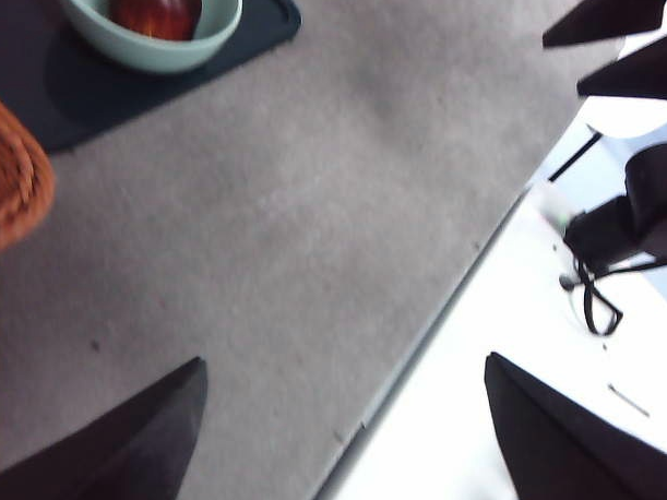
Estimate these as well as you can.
proximity winner the spot at [655, 265] vs the bowl @ [181, 55]: The bowl @ [181, 55].
front-most of the spot at [298, 323], the spot at [385, 161]: The spot at [298, 323].
the spot at [467, 380] depth value: 39.4 cm.
the spot at [579, 433] distance to camera: 8.2 cm.
camera range to the spot at [272, 420]: 31.4 cm.
depth reading for the spot at [414, 94]: 50.1 cm.
distance the bowl @ [181, 55] to the spot at [579, 433]: 31.9 cm.
